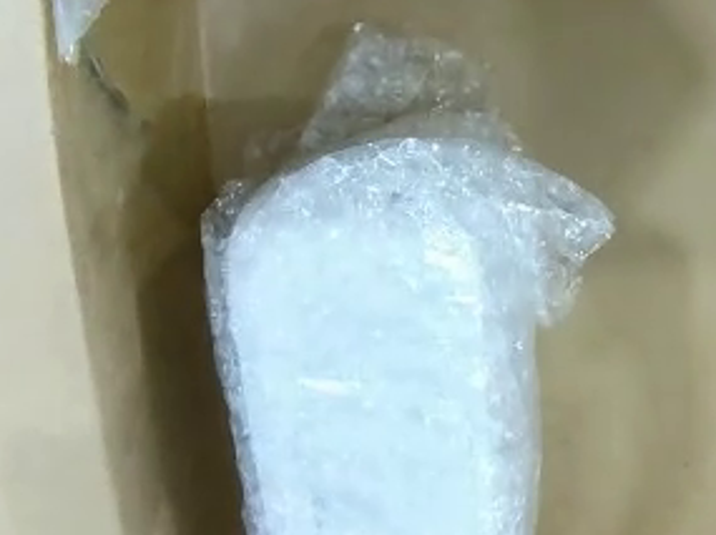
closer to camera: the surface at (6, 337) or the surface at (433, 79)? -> the surface at (6, 337)
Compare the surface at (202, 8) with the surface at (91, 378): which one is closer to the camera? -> the surface at (91, 378)
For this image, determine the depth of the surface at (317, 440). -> 16.3 cm
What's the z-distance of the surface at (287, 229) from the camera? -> 15.2 cm
